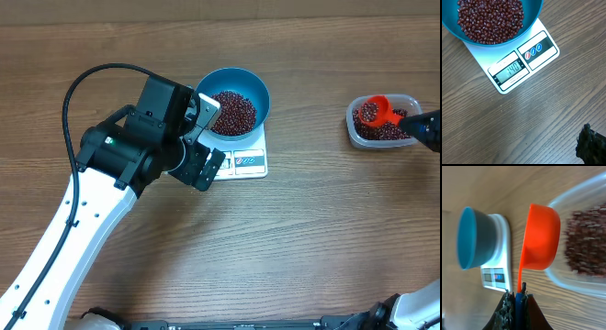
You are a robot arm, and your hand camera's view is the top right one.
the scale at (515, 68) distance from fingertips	218 millimetres
